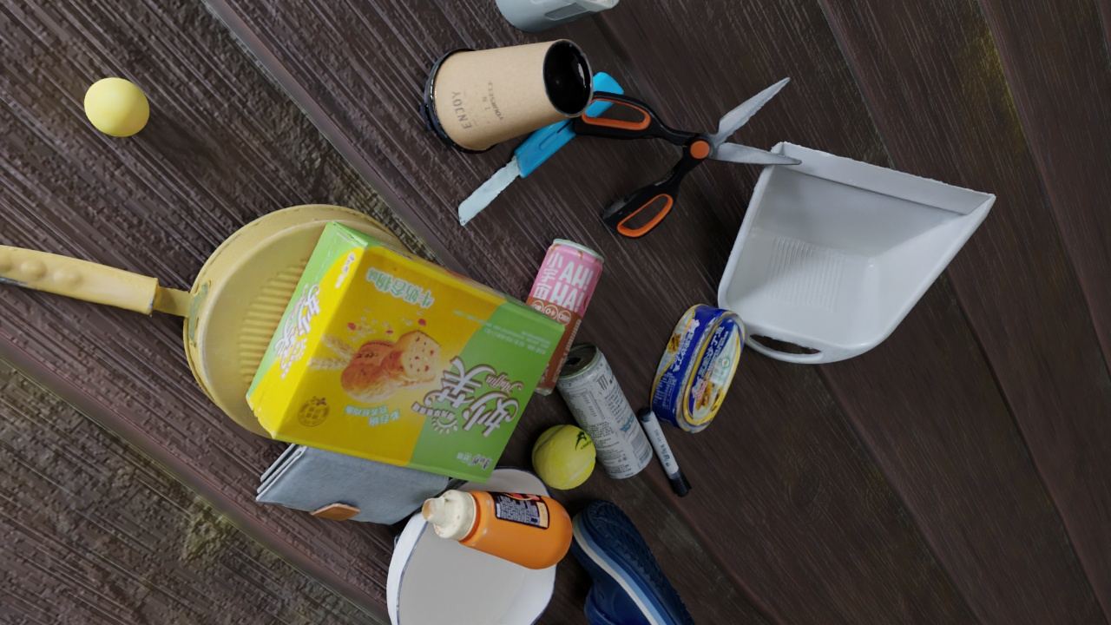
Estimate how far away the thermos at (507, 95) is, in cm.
68.0
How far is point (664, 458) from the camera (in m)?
0.914
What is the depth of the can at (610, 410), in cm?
83.6
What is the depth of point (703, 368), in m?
0.886
